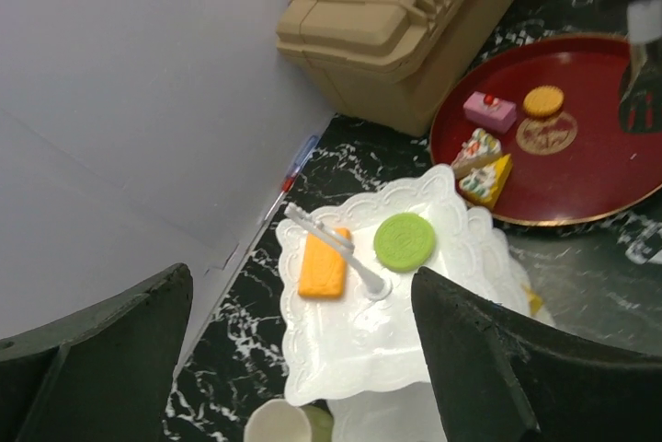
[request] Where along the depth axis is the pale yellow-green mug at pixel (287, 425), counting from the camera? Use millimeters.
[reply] Approximately 450 millimeters
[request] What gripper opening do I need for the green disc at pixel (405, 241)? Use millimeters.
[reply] Approximately 43 millimeters
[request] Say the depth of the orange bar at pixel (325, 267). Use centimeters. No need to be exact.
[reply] Approximately 30 centimeters
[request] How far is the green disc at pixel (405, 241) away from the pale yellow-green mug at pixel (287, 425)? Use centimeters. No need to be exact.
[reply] Approximately 29 centimeters
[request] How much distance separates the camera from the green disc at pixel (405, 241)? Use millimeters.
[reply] Approximately 281 millimeters
